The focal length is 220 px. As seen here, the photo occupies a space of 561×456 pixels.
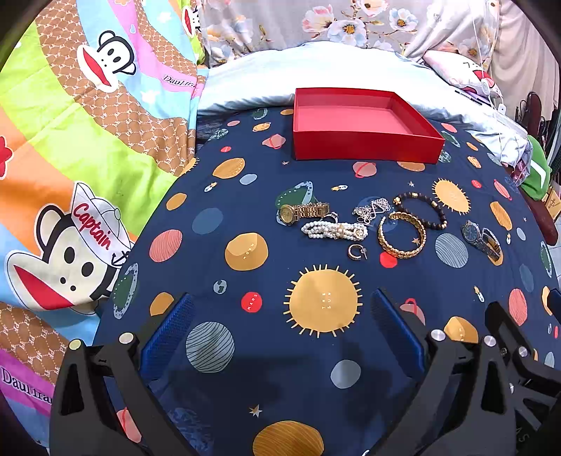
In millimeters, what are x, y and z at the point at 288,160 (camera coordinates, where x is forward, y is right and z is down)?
(315, 12, -101)

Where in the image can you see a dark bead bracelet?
(423, 209)

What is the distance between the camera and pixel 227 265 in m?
0.214

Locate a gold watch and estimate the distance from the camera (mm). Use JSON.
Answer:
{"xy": [301, 212], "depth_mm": 241}

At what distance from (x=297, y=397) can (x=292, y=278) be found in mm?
109

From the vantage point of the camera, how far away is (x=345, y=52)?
0.799 m

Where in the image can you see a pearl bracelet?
[333, 231]

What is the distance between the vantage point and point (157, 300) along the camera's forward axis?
194 mm

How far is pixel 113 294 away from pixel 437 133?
525 mm

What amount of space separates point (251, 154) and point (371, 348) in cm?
31.9

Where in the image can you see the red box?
(364, 126)

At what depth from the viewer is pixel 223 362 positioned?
15.2 centimetres

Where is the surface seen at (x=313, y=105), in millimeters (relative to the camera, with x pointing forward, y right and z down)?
(446, 79, -289)

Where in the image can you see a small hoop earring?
(357, 252)

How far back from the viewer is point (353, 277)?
191 millimetres

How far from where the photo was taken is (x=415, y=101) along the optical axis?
0.400m

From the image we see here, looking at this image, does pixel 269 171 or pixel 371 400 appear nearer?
pixel 371 400

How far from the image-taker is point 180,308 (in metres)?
0.095

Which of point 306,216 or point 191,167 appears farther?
point 191,167

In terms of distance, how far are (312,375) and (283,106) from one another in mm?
531

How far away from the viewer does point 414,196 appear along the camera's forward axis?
23.8cm

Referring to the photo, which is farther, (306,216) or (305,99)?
(305,99)

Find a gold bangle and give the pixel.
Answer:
[401, 237]
